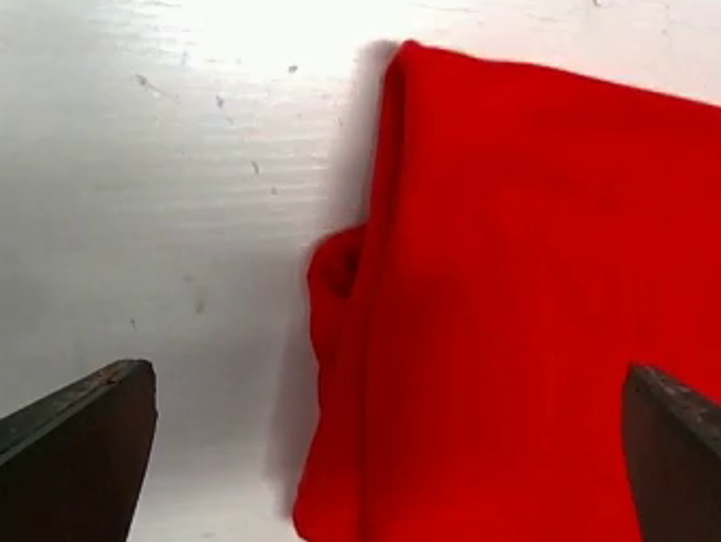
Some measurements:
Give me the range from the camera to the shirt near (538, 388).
Approx. 25.3 cm.
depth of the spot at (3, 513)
Approx. 10.0 cm.
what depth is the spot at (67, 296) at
Approx. 21.8 cm.
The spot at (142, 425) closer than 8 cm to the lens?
No.
